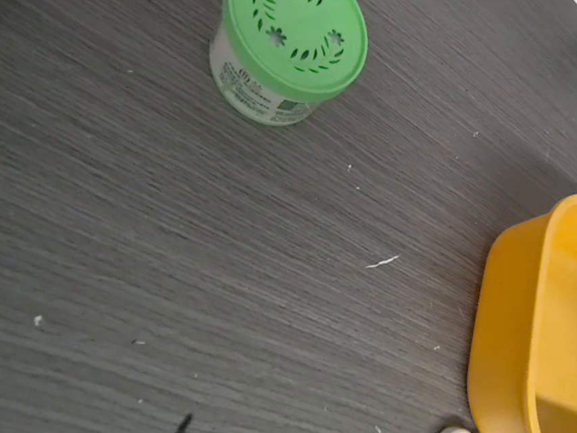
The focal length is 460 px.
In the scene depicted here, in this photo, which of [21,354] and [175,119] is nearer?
[21,354]

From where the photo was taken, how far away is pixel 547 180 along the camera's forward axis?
341mm

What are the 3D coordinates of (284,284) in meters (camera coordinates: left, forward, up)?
(0.000, 0.245, -0.033)

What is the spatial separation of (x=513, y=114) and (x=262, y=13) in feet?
0.758

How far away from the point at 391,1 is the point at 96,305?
0.821 feet

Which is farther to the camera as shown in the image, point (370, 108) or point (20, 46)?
point (370, 108)

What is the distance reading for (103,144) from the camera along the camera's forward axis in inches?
9.02

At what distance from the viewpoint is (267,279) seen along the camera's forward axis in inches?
9.56

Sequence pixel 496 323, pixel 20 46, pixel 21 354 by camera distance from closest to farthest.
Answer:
pixel 21 354 < pixel 20 46 < pixel 496 323

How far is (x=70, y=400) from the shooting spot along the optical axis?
207 millimetres

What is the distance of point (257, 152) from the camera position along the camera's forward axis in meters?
0.254

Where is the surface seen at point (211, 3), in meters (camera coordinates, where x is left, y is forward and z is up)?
(0.038, 0.260, 0.108)

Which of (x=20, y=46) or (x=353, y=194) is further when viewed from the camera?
(x=353, y=194)

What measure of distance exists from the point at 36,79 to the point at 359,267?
0.559 ft

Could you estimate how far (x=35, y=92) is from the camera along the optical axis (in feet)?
0.735

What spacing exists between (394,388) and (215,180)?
0.477 ft

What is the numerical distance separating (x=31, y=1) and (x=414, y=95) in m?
0.207

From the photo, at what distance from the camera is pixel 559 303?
12.14 inches

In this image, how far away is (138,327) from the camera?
0.721ft

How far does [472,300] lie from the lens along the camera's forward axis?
0.943ft

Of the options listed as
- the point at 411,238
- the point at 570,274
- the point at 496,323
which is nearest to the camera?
the point at 496,323

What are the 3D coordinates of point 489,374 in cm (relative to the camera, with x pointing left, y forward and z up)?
(-11.7, 24.7, -8.7)

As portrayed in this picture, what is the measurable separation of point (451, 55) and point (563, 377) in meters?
0.240
